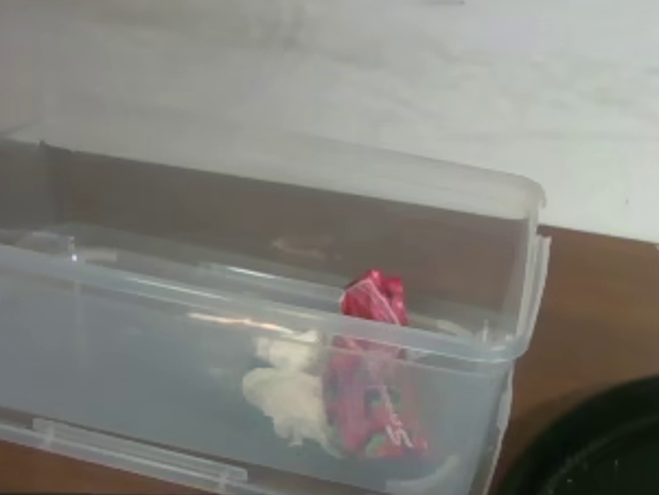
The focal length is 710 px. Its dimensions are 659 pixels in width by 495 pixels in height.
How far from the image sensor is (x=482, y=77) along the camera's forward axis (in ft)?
1.891

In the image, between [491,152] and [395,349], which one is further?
[491,152]

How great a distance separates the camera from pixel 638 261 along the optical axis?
1.845 feet

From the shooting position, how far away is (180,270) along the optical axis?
50.0 centimetres

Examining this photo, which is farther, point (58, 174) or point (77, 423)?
point (58, 174)

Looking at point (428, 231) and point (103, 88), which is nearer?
point (428, 231)

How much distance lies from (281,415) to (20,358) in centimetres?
11.8

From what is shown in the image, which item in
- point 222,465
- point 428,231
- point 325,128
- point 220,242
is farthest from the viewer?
point 325,128

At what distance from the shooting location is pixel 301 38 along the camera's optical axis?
59.7 centimetres

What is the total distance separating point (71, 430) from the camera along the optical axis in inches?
13.71

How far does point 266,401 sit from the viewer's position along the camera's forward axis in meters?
0.300

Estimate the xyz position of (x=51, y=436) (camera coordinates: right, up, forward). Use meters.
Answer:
(-0.126, -0.088, 0.348)

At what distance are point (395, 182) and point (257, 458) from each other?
19.1cm

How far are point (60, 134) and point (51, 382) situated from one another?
0.694 ft

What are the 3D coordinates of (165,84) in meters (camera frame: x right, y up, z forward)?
(-0.133, 0.135, 0.639)

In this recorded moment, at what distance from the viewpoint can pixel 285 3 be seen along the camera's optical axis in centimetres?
58.9

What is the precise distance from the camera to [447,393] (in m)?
0.268

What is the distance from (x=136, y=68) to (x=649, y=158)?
434 mm

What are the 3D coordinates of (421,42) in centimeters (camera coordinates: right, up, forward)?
(7.5, 16.2, 57.7)

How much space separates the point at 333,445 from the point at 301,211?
20.3cm

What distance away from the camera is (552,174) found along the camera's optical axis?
0.595m

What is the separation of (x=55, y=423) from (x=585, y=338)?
0.317 metres

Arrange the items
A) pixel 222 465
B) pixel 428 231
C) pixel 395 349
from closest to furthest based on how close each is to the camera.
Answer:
pixel 395 349 → pixel 222 465 → pixel 428 231
